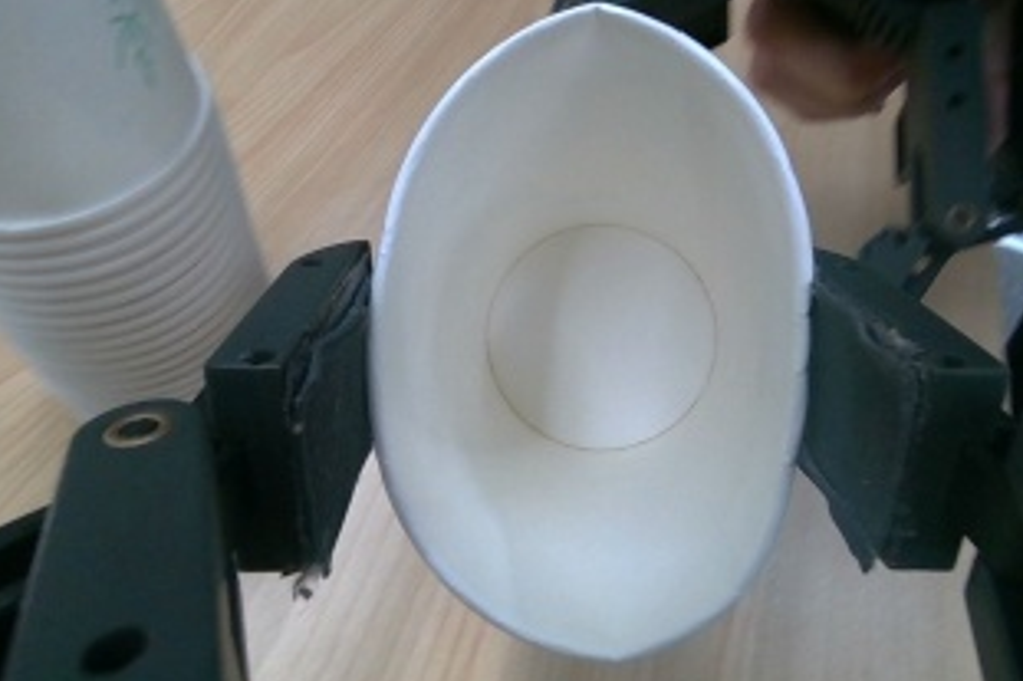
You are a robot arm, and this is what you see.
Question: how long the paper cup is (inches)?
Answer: roughly 3.3 inches

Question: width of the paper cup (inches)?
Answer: roughly 2.3 inches

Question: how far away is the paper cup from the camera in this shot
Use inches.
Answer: roughly 5.5 inches

